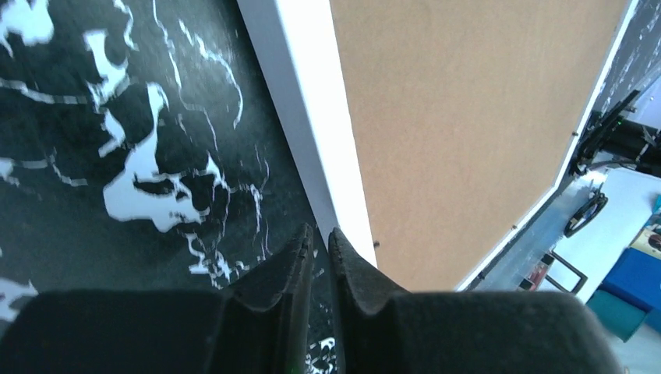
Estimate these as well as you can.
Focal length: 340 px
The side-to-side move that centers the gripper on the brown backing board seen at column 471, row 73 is 0.08 m right.
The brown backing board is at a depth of 0.18 m.
